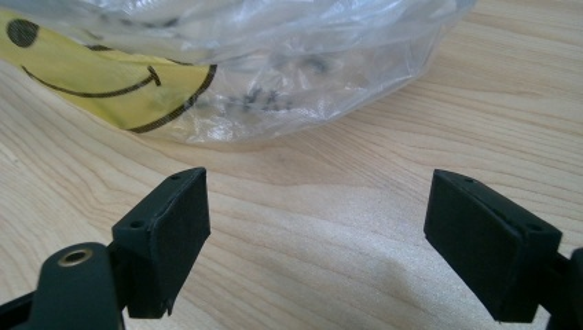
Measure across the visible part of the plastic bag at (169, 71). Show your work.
Physical size ≈ 20.3 cm
Endpoints: (25, 71), (424, 71)
Apparent size = 424 - 25 = 399 px
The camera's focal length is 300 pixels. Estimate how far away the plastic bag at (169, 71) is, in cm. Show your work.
Distance = focal length * physical size / apparent size = 300 * 20.3 / 399 = 15.3 cm
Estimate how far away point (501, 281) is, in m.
0.067
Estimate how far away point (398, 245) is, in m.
0.127
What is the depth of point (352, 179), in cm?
14.7
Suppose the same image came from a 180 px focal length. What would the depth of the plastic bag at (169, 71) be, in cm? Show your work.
Distance = focal length * physical size / apparent size = 180 * 20.3 / 399 = 9.2 cm
